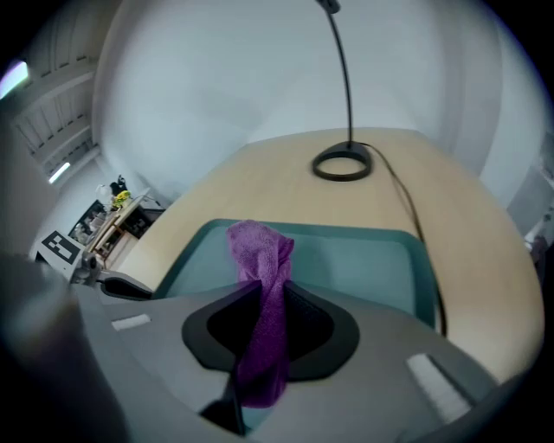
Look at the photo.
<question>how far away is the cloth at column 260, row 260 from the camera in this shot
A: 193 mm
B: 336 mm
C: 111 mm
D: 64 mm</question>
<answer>C</answer>
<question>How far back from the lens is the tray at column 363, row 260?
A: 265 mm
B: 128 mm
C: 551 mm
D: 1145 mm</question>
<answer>B</answer>
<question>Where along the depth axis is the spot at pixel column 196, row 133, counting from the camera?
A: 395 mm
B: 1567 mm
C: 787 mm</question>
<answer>C</answer>
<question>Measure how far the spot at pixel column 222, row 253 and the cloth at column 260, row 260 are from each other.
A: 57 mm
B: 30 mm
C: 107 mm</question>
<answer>C</answer>
